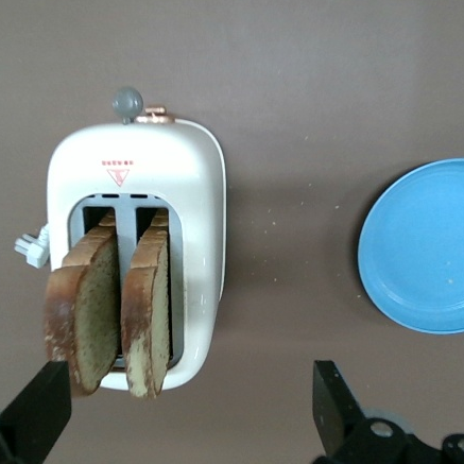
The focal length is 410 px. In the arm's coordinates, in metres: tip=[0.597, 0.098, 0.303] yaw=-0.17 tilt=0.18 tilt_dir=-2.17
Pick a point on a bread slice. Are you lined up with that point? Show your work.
Bread slice: pixel (145, 337)
Going straight down, the gripper lands at: (230, 200)
Offset right in the image ≈ -0.041 m
Offset up in the image ≈ -0.033 m
Image right, in the arm's axes = (cos(yaw), sin(yaw)) = (cos(-0.17), sin(-0.17)) = (0.986, -0.169)
Image up, in the arm's axes = (-sin(yaw), cos(yaw)) = (0.169, 0.986)
Move = offset right · image right + offset up · image up = -0.041 · (0.986, -0.169) + (-0.033) · (0.169, 0.986) = (-0.046, -0.026) m
Goal = tip + move = (0.597, 0.098) + (-0.046, -0.026) = (0.551, 0.072) m
Length of the move = √((-0.046)² + (-0.026)²) = 0.053 m
Lined up (within 0.02 m)? 0.053 ≥ 0.02, so no
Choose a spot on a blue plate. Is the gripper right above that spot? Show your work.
Blue plate: pixel (454, 236)
Going straight down, the gripper lands at: (230, 200)
Offset right in the image ≈ 0.251 m
Offset up in the image ≈ -0.040 m
Image right, in the arm's axes = (cos(yaw), sin(yaw)) = (cos(-0.17), sin(-0.17)) = (0.986, -0.169)
Image up, in the arm's axes = (-sin(yaw), cos(yaw)) = (0.169, 0.986)
Move = offset right · image right + offset up · image up = 0.251 · (0.986, -0.169) + (-0.040) · (0.169, 0.986) = (0.241, -0.082) m
Goal = tip + move = (0.597, 0.098) + (0.241, -0.082) = (0.838, 0.016) m
Length of the move = √(0.241² + (-0.082)²) = 0.255 m
Lined up (within 0.02 m)? 0.255 ≥ 0.02, so no
